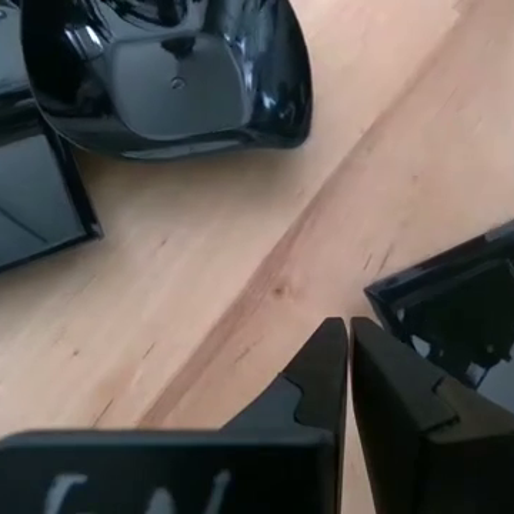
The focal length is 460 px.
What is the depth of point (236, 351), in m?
0.138
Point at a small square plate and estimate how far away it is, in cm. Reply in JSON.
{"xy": [490, 307], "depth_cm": 14.6}
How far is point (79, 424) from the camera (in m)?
0.128
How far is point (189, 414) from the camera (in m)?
0.131
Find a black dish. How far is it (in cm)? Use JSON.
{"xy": [169, 79], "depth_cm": 16.5}
